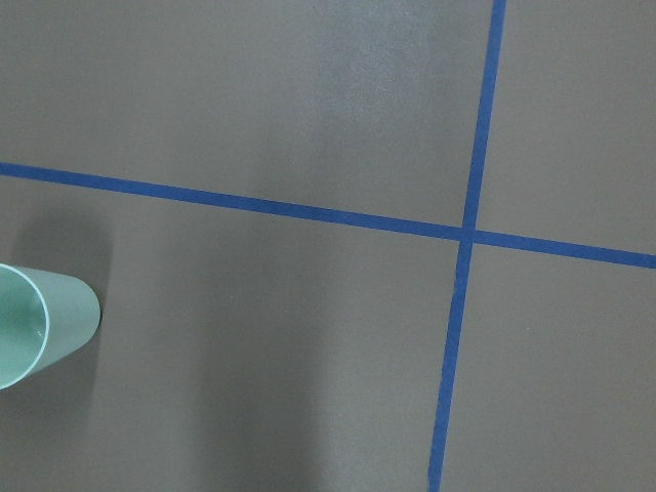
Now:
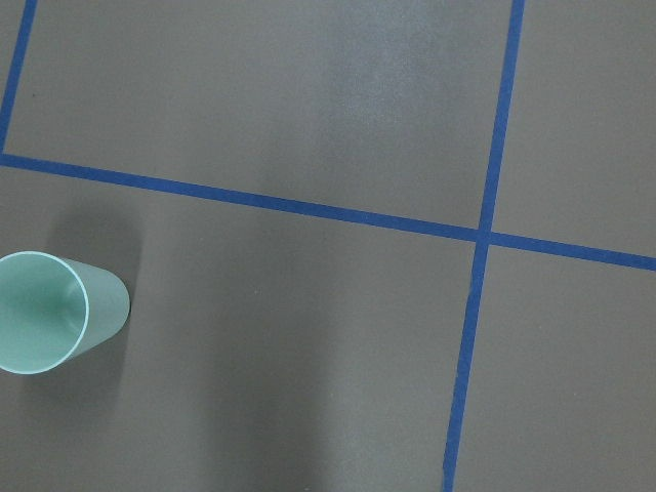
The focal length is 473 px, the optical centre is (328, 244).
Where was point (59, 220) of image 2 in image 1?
[25, 226]
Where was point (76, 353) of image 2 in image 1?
[41, 365]
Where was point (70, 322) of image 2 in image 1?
[39, 332]
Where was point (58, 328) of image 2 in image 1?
[26, 339]
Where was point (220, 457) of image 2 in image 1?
[198, 468]
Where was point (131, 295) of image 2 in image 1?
[102, 303]
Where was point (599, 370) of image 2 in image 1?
[588, 371]
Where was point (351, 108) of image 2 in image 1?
[327, 102]
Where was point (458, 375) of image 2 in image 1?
[443, 379]
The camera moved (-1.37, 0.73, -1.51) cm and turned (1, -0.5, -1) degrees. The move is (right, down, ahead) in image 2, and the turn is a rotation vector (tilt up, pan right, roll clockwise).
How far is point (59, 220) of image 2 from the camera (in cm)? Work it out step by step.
Match in image 1: (25, 226)
Lens distortion: small
Corrected for the turn = (25, 226) rotated by (-1, 0.5, 1) degrees = (31, 229)
Shift in x = 31 - 59 = -28 px
Pixels from centre = 31 - 328 = -297 px
Depth = (focal length × move right - pixels from centre × move ahead) / shift = (473 × (-1.37) - (-297) × (-1.51)) / (-28) = (-648.01 - 448.47) / (-28) = -1096.48 / (-28) = 39.2 cm
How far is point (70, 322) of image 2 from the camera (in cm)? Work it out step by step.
Match in image 1: (39, 332)
Lens distortion: small
Corrected for the turn = (39, 332) rotated by (-1, 0.5, 1) degrees = (42, 335)
Shift in x = 42 - 70 = -28 px
Pixels from centre = 42 - 328 = -286 px
Depth = (focal length × move right - pixels from centre × move ahead) / shift = (473 × (-1.37) - (-286) × (-1.51)) / (-28) = (-648.01 - 431.86) / (-28) = -1079.87 / (-28) = 38.6 cm
